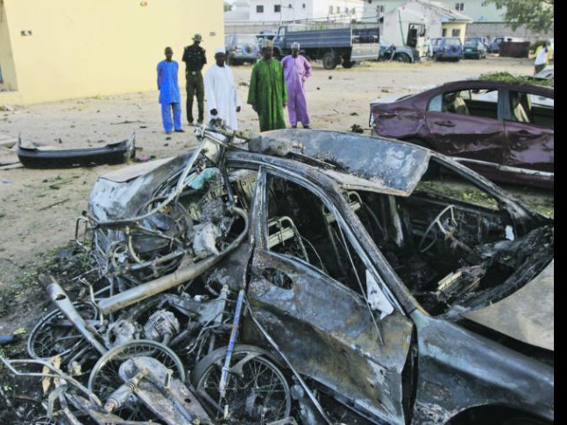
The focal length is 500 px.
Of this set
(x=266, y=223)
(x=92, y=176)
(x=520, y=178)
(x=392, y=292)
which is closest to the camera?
(x=392, y=292)

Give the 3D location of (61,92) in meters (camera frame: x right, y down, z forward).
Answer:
(-7.00, -3.79, 15.48)

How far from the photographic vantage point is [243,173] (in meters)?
3.96

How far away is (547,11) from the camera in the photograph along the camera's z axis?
959 inches

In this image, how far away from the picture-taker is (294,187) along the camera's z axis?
3.95 meters

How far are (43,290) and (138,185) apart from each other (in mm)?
1335

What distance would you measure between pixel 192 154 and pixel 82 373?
5.97ft

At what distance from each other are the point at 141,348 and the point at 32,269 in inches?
91.8

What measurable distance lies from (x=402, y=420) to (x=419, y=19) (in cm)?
3618

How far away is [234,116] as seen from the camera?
984 cm

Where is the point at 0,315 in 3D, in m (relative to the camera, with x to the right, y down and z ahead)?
(-2.38, 0.87, 4.11)

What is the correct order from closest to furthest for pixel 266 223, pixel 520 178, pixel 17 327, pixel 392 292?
pixel 392 292, pixel 266 223, pixel 17 327, pixel 520 178

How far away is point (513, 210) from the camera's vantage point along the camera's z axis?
12.4ft

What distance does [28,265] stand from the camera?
197 inches

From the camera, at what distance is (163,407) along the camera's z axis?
2.70 m

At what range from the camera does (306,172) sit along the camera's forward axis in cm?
311

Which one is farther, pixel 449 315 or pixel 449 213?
pixel 449 213

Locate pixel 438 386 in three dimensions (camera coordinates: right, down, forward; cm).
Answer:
(75, 84, 242)

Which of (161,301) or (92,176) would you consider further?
(92,176)

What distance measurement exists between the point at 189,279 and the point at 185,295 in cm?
12

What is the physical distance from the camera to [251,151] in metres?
3.71

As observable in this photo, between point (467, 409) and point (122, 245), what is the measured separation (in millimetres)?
2605

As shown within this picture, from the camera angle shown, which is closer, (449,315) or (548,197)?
(449,315)
